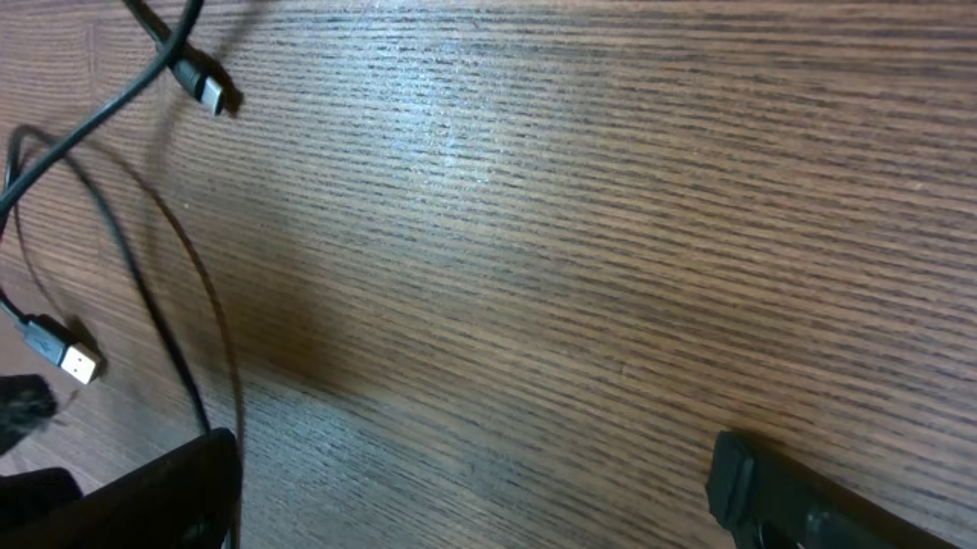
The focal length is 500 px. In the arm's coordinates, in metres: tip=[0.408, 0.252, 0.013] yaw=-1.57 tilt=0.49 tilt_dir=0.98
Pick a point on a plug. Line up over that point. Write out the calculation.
Plug: at (49, 337)
Where the gripper would land: (523, 407)
Error right in the image ~ -0.190 m
Error up in the image ~ -0.006 m (measured parallel to the ground, though from here the point appears above the landing spot)
Image right, in the arm's axes = (cos(yaw), sin(yaw)) = (cos(-1.57), sin(-1.57)) = (0.001, -1.000)
Image up, in the arm's axes = (-sin(yaw), cos(yaw)) = (1.000, 0.001)
Move = error right * image right + error up * image up = -0.190 * (0.001, -1.000) + (-0.006) * (1.000, 0.001) = (-0.006, 0.190) m
New position = tip + move = (0.408, 0.252) + (-0.006, 0.190) = (0.402, 0.442) m
Length of the move = sqrt((-0.006)**2 + 0.190**2) = 0.190 m
Lined up before the move (within 0.02 m)? 0.190 >= 0.02, so no
